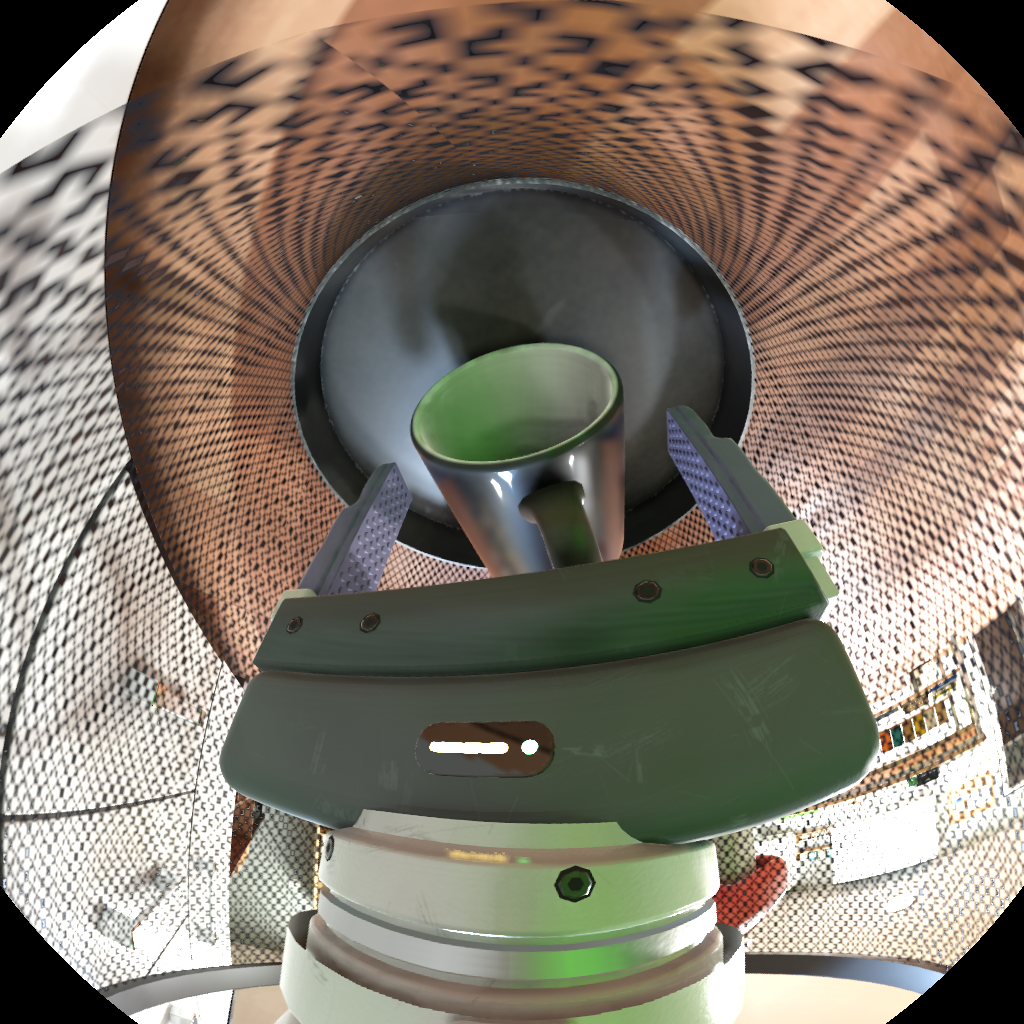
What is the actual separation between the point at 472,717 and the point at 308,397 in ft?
0.546

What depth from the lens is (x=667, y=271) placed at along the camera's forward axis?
0.421ft

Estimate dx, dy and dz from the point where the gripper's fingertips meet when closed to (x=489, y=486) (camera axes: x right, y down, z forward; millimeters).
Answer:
(-14, 15, -34)

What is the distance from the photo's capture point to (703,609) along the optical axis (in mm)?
52

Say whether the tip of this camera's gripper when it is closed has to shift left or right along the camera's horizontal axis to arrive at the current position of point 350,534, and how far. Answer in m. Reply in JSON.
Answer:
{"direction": "left", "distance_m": 0.061}

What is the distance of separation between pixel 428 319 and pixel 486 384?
4.0 centimetres

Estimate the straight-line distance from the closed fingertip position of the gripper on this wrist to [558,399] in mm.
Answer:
39

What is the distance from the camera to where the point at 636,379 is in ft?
0.559

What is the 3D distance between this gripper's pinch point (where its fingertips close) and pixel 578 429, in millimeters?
42

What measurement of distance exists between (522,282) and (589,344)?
4.1cm

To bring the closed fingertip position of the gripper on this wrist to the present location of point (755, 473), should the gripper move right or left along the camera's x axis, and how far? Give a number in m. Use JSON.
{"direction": "right", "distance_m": 0.061}

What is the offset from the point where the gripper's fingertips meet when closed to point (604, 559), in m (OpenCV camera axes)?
(0.034, 0.044, 0.015)

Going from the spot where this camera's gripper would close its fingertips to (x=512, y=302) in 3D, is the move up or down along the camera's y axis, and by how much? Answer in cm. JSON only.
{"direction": "up", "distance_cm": 6.4}

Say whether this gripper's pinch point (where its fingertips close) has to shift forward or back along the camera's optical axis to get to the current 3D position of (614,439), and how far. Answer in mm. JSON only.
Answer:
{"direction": "back", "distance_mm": 29}

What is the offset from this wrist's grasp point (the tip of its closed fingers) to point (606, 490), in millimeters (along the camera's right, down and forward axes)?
(26, 15, -17)

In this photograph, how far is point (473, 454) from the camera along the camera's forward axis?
0.183 metres

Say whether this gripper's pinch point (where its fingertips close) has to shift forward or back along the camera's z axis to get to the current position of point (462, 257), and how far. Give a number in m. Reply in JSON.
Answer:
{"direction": "back", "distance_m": 0.023}

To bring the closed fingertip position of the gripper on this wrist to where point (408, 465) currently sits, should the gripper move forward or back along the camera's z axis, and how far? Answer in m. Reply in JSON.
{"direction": "forward", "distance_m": 0.062}

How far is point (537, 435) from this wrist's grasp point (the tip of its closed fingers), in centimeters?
4.6

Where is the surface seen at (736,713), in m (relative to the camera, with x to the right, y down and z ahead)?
(0.028, 0.025, 0.038)
